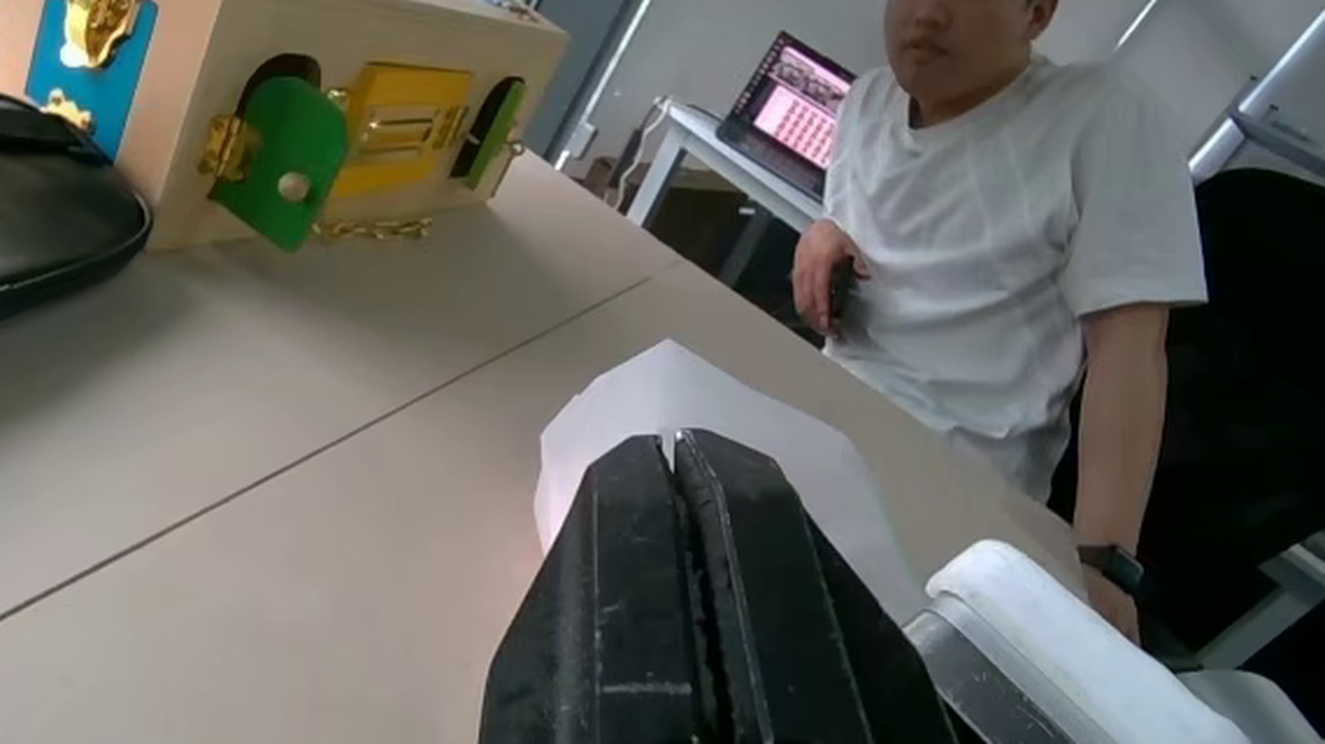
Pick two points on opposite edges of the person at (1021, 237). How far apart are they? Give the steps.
Actual size ≈ 44.5 cm
Edges: (825, 199), (1203, 273)
Size in pixels = √((1203 - 825)² + (273 - 199)²) = 385 px
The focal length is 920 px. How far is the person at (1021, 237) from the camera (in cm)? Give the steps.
Distance = focal length · actual size / size in pixels = 920 · 44.5 / 385 = 106.3 cm
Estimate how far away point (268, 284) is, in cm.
42.7
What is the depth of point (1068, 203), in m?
0.947
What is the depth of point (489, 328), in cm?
50.0
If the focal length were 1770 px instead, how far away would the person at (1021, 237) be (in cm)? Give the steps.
Distance = focal length · actual size / size in pixels = 1770 · 44.5 / 385 = 204.6 cm
